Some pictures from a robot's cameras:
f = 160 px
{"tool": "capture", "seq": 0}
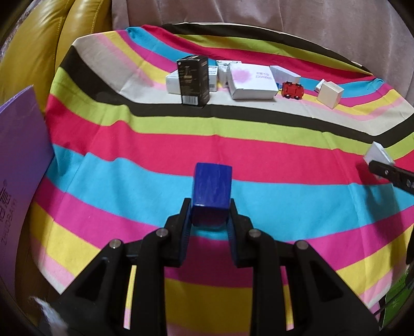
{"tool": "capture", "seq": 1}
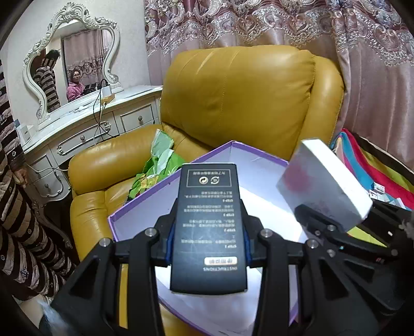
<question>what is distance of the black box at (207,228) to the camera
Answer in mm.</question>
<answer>80 mm</answer>
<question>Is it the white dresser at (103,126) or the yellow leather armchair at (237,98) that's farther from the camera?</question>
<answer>the white dresser</answer>
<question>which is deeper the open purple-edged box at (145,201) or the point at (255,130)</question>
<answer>the point at (255,130)</answer>
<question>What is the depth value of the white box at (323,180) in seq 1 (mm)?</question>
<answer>103 mm</answer>
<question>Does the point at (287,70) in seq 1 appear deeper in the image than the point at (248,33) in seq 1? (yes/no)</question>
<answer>no</answer>
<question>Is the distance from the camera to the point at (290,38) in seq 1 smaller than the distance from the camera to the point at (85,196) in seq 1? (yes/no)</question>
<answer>yes</answer>
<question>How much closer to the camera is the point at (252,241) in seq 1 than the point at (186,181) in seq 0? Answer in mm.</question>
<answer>91 mm</answer>
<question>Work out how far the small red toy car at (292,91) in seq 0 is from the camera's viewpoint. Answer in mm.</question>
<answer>292 mm</answer>
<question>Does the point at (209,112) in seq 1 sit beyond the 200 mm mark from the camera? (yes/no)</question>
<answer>yes</answer>
